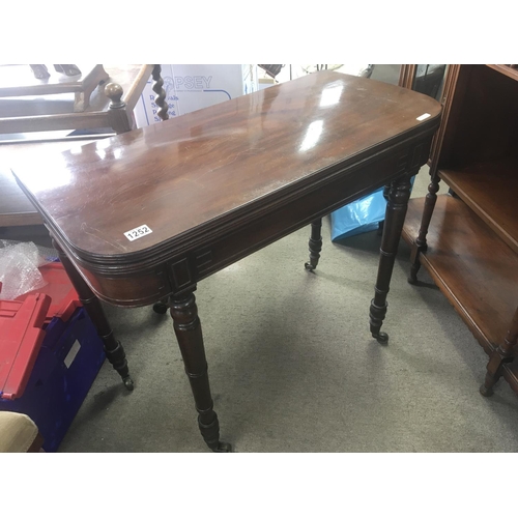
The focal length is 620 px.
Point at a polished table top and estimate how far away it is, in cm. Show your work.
Position in the image: (225, 199)
Edges: (63, 264), (439, 112)
Span in pixels = √((439 − 63)² + (264 − 112)²) = 406 px
True span ≈ 86.1 cm
Depth = focal length × true span ÷ span in pixels = 620 × 86.1 ÷ 406 = 131.5 cm
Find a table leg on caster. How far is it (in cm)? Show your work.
Position in the image: (97, 319)
Edges: (53, 238), (133, 389)
Span in pixels = √((133 − 53)² + (389 − 238)²) = 171 px
True span ≈ 43.9 cm
Depth = focal length × true span ÷ span in pixels = 620 × 43.9 ÷ 171 = 159.2 cm
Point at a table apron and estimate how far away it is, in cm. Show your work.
Position in the image: (248, 232)
Edges: (102, 297), (428, 148)
Span in pixels = √((428 − 102)² + (297 − 148)²) = 358 px
True span ≈ 73.3 cm
Depth = focal length × true span ÷ span in pixels = 620 × 73.3 ÷ 358 = 126.9 cm
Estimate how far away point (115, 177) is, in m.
1.299
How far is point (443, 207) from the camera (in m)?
2.169
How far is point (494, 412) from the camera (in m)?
1.673
